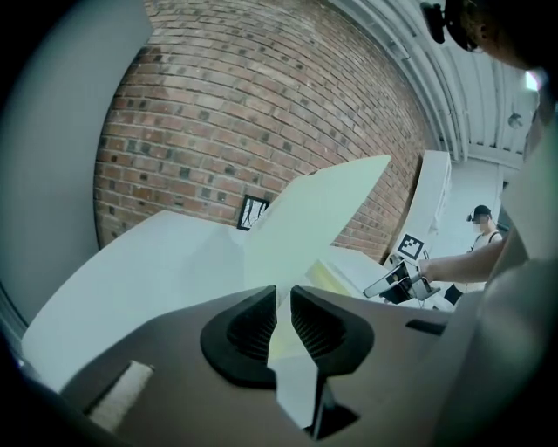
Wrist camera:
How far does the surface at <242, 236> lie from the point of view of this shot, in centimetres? 51.2 cm
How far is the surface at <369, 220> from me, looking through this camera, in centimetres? 88.2 cm
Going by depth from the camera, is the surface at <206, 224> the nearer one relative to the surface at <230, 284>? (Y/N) N
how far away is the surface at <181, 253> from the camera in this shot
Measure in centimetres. 28.4 cm
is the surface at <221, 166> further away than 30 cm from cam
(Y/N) Y
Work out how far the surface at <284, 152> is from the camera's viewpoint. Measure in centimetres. 53.7 cm
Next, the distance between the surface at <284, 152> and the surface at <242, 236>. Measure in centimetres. 39.9 cm
